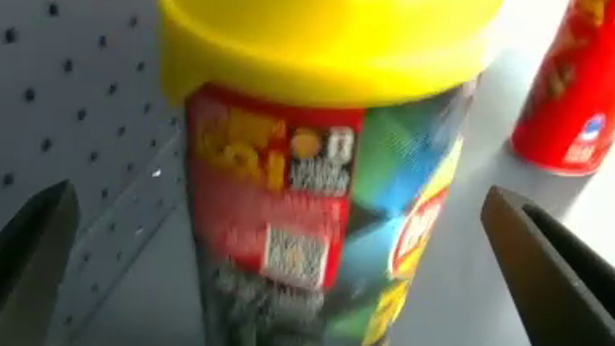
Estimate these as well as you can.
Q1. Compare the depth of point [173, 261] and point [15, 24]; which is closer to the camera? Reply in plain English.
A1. Measured from the camera, the closer of point [173, 261] and point [15, 24] is point [15, 24].

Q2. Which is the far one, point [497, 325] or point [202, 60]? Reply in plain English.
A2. Looking at point [497, 325] and point [202, 60], the one further back is point [497, 325].

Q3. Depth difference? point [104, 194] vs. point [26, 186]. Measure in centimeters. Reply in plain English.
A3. From the viewpoint, point [104, 194] is farther than point [26, 186] by approximately 5.8cm.

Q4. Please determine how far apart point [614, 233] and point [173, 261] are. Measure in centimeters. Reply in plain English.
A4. The distance of point [614, 233] from point [173, 261] is about 27.2cm.

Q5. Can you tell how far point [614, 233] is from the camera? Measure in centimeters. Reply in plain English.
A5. The photo places point [614, 233] at a depth of 34.6cm.

